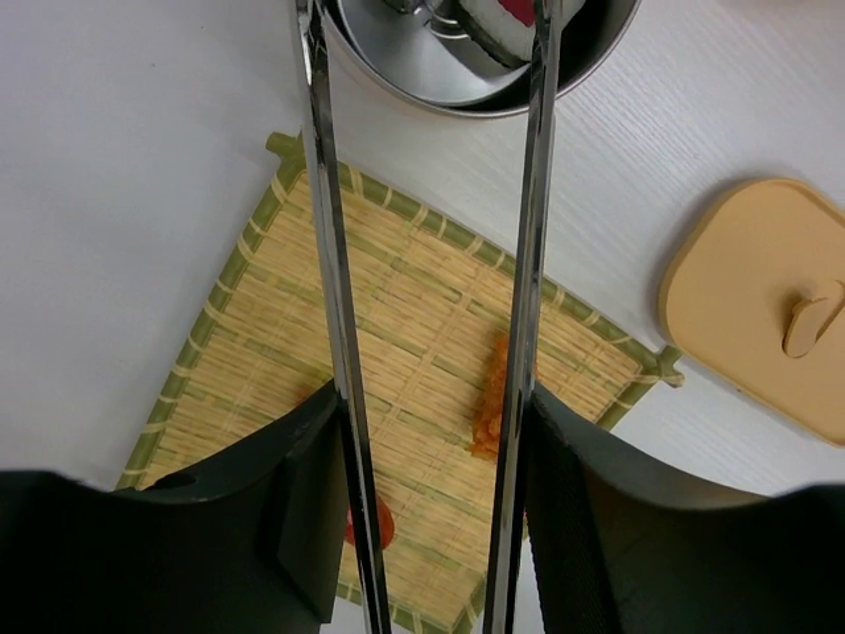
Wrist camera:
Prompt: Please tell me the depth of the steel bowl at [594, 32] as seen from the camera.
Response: Approximately 0.191 m.

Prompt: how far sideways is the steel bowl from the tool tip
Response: Approximately 0.060 m right.

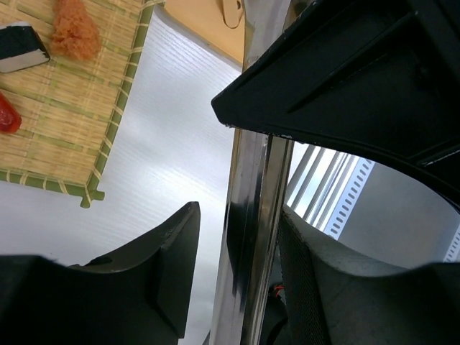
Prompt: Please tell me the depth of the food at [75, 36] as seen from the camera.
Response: Approximately 0.230 m.

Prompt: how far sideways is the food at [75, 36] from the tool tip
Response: Approximately 0.133 m left.

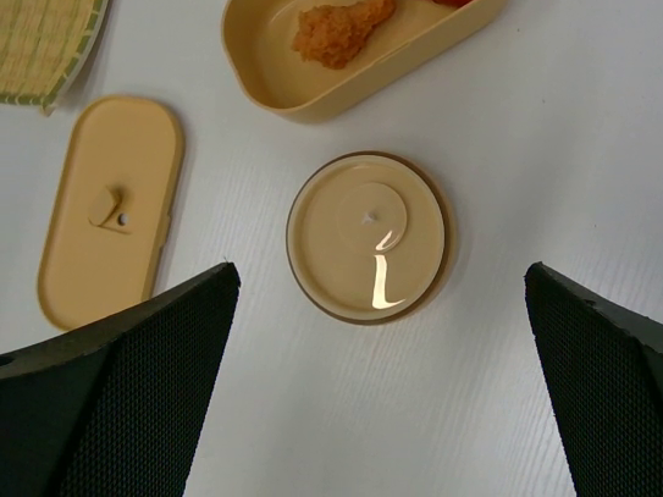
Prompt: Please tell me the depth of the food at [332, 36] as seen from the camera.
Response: Approximately 0.297 m.

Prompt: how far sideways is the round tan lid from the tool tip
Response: Approximately 0.009 m left.

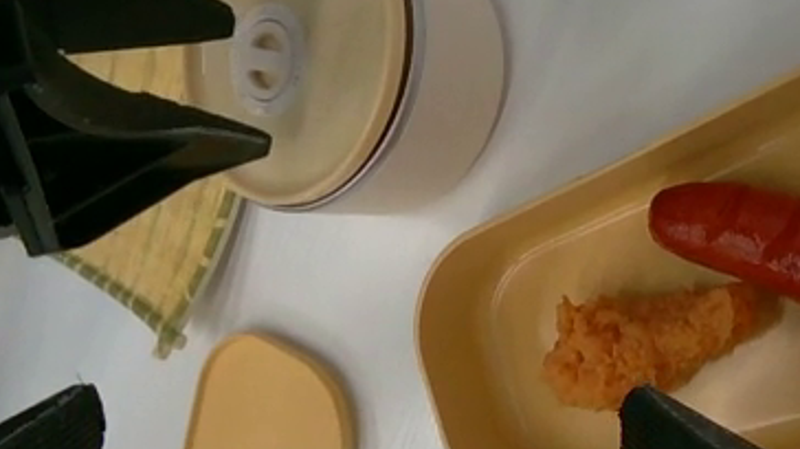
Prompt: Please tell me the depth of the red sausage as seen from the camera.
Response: Approximately 0.247 m.

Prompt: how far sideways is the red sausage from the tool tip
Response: Approximately 0.117 m right.

